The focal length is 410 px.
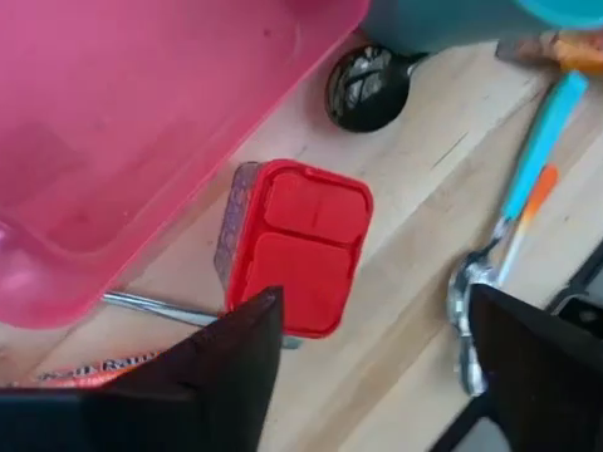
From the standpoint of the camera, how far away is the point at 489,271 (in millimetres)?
264

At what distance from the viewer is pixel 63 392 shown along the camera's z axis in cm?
3.8

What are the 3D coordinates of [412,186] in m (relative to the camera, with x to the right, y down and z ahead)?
(0.071, -0.025, 0.253)

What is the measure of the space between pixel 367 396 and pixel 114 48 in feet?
0.80

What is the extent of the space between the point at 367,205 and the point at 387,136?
0.10 m

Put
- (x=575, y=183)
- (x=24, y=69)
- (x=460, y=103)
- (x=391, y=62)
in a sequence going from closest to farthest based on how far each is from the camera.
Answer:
1. (x=24, y=69)
2. (x=391, y=62)
3. (x=460, y=103)
4. (x=575, y=183)

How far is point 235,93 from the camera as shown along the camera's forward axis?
0.22 metres

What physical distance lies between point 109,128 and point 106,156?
0.01 meters

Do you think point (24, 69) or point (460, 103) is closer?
point (24, 69)

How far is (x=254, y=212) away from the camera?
151 millimetres

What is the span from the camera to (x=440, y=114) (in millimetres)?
251

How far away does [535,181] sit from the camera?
0.27 meters

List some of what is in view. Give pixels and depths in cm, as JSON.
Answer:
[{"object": "pink bin", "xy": [101, 138], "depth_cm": 20.5}, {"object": "smoked paprika tin", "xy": [300, 245], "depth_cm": 15.4}]

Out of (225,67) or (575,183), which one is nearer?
(225,67)

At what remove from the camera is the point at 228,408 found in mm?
69

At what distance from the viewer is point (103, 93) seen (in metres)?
0.20

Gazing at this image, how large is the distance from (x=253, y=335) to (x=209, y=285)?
0.15 meters

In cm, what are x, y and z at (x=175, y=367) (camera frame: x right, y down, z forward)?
(-2.0, 2.2, 6.5)
